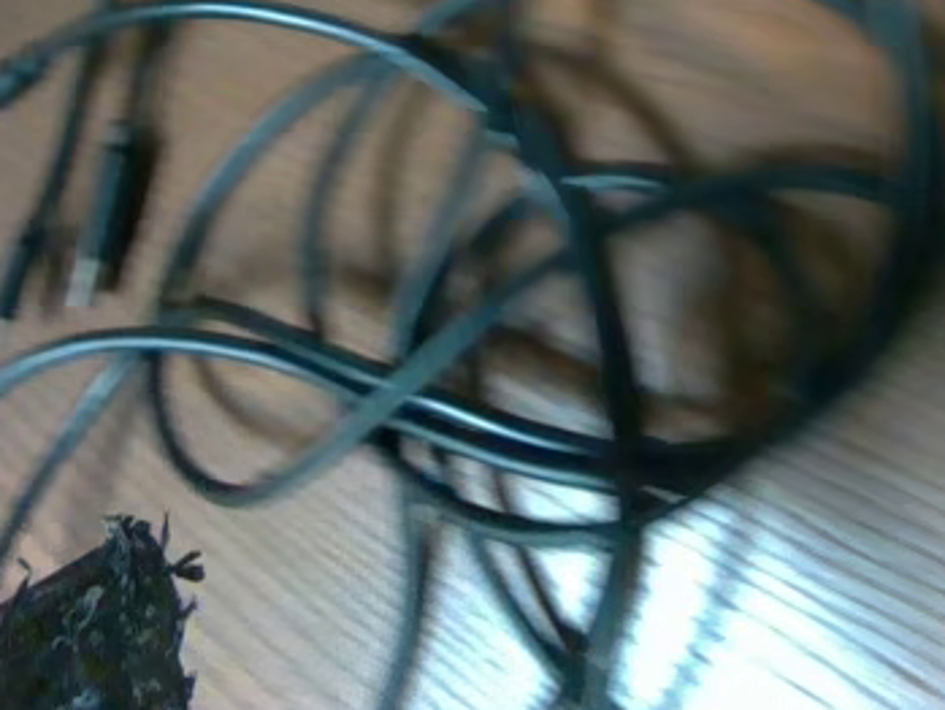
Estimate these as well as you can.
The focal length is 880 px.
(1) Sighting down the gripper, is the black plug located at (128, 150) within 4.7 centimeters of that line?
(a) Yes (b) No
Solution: b
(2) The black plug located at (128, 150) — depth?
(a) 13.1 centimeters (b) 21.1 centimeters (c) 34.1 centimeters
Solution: b
